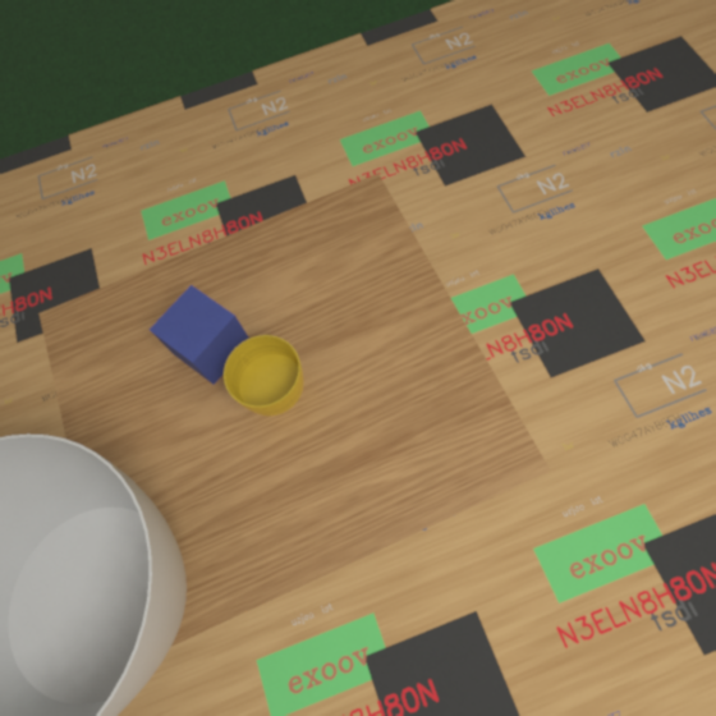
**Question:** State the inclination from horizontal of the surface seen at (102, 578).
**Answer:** 0°

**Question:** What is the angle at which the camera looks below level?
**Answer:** 66°

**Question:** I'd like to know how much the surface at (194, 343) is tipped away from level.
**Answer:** 0°

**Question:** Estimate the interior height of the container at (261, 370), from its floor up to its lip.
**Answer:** 3.1 centimeters

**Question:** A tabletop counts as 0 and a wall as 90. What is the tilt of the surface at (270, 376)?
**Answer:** 0°

